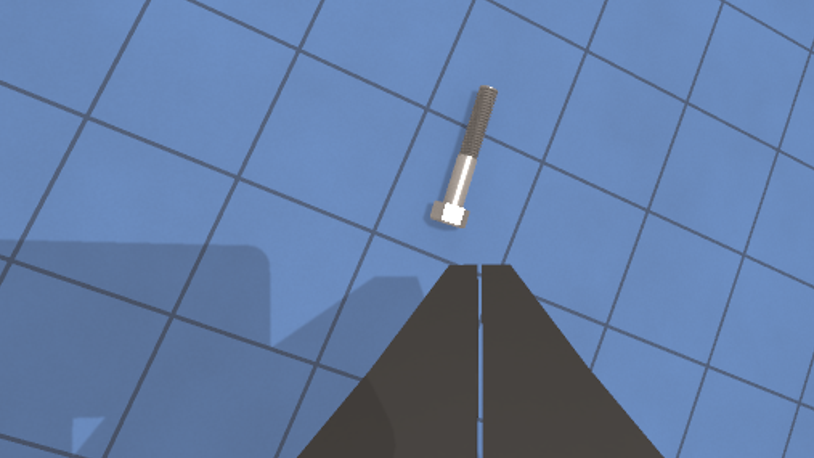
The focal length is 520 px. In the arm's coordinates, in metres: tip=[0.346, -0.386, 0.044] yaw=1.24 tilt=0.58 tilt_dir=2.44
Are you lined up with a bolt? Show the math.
Bolt: at (466, 163)
Going straight down, the gripper lands at: (446, 257)
Error right in the picture ≈ 0.004 m
Error up in the picture ≈ 0.028 m
Picture right, in the arm's axes = (cos(yaw), sin(yaw)) = (cos(1.24), sin(1.24)) = (0.325, 0.946)
Picture up, in the arm's axes = (-sin(yaw), cos(yaw)) = (-0.946, 0.325)
Move = error right × picture right + error up × picture up = 0.004 × (0.325, 0.946) + 0.028 × (-0.946, 0.325) = (-0.025, 0.013) m
Target = tip + move = (0.346, -0.386) + (-0.025, 0.013) = (0.321, -0.373) m
Distance to move = √((-0.025)² + 0.013²) = 0.028 m
Lined up (within 0.02 m)? 0.028 ≥ 0.02, so no
